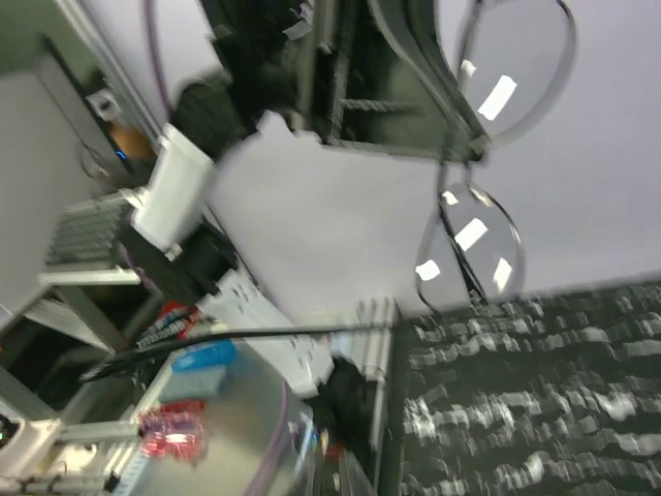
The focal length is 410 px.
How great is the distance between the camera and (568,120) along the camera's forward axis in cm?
44.4

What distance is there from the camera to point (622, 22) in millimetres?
387

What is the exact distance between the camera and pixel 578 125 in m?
0.446

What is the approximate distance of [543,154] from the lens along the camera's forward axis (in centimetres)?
47.4

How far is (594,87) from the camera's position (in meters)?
0.419
